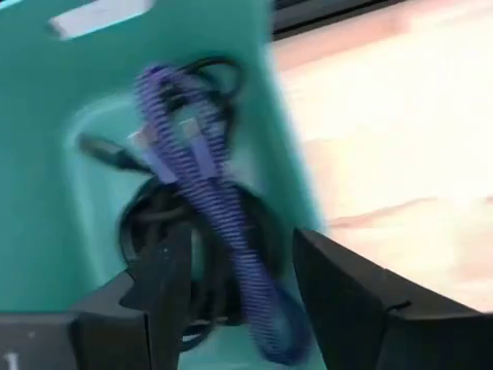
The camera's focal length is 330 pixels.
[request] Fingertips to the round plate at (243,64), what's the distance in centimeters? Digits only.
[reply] Not in view
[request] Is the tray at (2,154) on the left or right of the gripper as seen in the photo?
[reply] left
